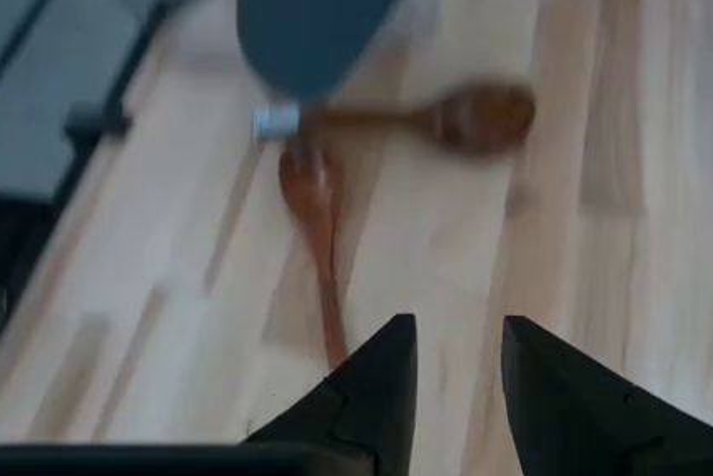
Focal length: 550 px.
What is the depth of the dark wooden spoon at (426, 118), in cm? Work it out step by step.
Real size ≈ 16.2 cm
Opposite edges: (301, 118), (533, 118)
Size in pixels = 533 - 301 = 232 px
Distance from the camera = focal length × real size / size in pixels = 550 × 16.2 / 232 = 38.4 cm
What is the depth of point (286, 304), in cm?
34.0
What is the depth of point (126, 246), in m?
0.380
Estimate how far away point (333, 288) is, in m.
0.336
